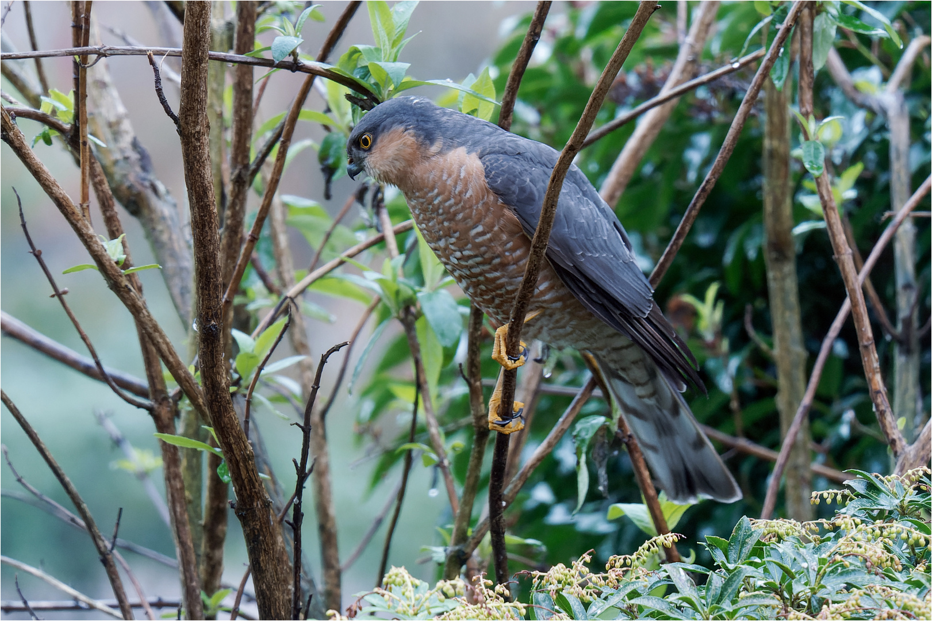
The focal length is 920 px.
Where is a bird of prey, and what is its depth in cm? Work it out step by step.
Pixel: (573, 279)
Opposite edges: (388, 100), (738, 497)
Apparent size = √((738 - 388)² + (497 - 100)²) = 529 px
Real size ≈ 34.8 cm
Depth = focal length × real size / apparent size = 920 × 34.8 / 529 = 60.5 cm
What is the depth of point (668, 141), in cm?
82.5
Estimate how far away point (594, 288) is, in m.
0.59
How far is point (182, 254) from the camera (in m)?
0.64
